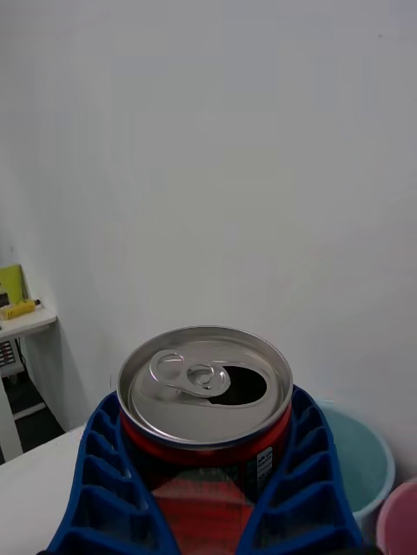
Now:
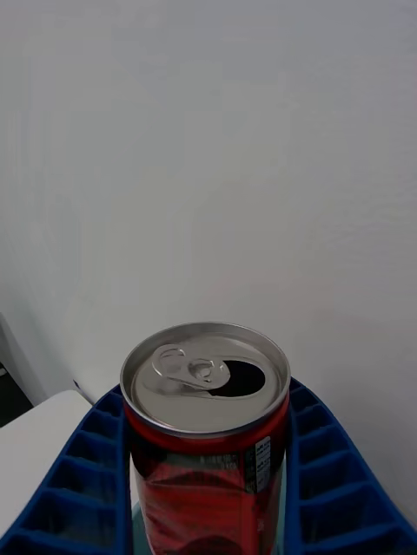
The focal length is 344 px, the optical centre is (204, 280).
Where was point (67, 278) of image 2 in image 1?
[158, 304]
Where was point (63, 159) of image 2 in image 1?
[181, 220]
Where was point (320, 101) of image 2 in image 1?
[350, 205]
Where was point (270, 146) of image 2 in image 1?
[325, 223]
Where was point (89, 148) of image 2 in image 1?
[205, 215]
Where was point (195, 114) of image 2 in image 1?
[283, 204]
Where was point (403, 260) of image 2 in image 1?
[390, 280]
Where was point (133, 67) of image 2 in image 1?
[248, 176]
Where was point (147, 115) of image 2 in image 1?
[253, 201]
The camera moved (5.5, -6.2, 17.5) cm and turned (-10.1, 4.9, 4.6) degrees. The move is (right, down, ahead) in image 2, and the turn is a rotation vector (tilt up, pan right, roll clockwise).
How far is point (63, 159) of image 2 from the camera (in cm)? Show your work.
Same point in image 1: (181, 220)
Lens distortion: small
Corrected for the turn = (181, 220) rotated by (10.1, -4.9, -4.6) degrees = (142, 157)
Disparity in x = 142 − 63 = 79 px
Pixels from centre = 142 − 204 = -62 px
Depth = (focal length × move right − pixels from centre × move ahead) / disparity = (344 × 5.5 − (-62) × 17.5) / 79 = (1892 − (-1085)) / 79 = 2977 / 79 = 37.7 cm
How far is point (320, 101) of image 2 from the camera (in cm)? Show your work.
Same point in image 1: (350, 205)
Lens distortion: small
Corrected for the turn = (350, 205) rotated by (10.1, -4.9, -4.6) degrees = (315, 131)
Disparity in y = 131 − 101 = 30 px
Pixels from centre = 131 − 280 = -149 px
Depth = (focal length × move down − pixels from centre × move ahead) / disparity = (344 × (-6.2) − (-149) × 17.5) / 30 = (-2132.8 − (-2607.5)) / 30 = 474.7 / 30 = 15.8 cm
